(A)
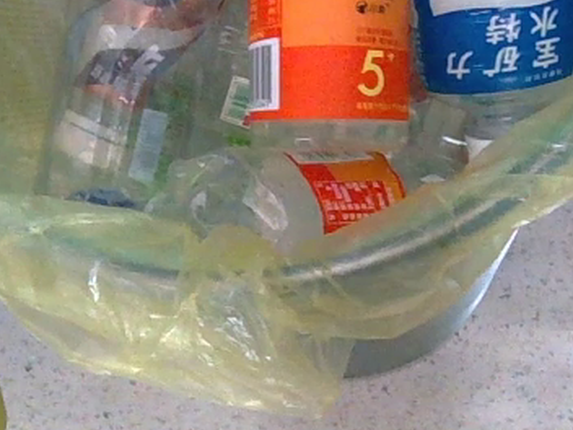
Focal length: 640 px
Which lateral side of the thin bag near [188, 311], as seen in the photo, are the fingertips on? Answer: right
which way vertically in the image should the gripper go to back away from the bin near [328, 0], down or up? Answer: down
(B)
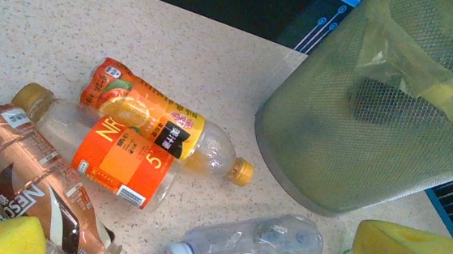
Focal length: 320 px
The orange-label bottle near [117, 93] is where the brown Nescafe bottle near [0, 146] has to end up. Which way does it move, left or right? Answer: right
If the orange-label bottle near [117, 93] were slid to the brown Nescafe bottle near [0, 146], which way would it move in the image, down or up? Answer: down
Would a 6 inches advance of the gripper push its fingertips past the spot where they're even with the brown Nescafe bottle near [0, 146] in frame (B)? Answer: Yes
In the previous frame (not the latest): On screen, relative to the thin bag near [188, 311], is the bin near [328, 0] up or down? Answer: up
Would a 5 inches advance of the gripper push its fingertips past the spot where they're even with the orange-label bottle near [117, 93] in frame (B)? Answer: No
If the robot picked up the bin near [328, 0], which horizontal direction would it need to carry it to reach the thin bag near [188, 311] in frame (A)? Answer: left
